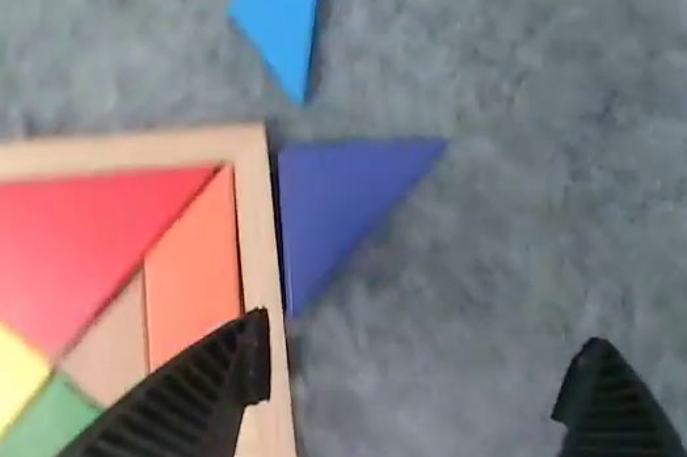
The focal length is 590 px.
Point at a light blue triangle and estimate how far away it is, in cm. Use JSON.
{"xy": [285, 9], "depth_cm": 16.3}
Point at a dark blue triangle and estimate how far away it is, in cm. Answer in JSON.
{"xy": [337, 195], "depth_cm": 16.5}
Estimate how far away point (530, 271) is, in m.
0.179
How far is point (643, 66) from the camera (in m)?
0.181
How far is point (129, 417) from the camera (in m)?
0.093
